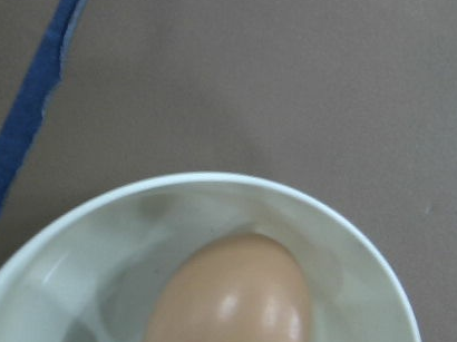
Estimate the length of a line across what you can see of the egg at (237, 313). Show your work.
True span ≈ 4.7 cm
Edge pixels: (152, 313), (310, 313)
Apparent span = 310 - 152 = 158 px
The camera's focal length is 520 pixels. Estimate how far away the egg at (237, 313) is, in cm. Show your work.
Depth = focal length × true span / apparent span = 520 × 4.7 / 158 = 15.5 cm
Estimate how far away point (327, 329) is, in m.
0.164
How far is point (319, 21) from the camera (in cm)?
17.7
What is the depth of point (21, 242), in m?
0.160
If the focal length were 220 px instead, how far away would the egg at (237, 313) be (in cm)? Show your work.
Depth = focal length × true span / apparent span = 220 × 4.7 / 158 = 6.5 cm
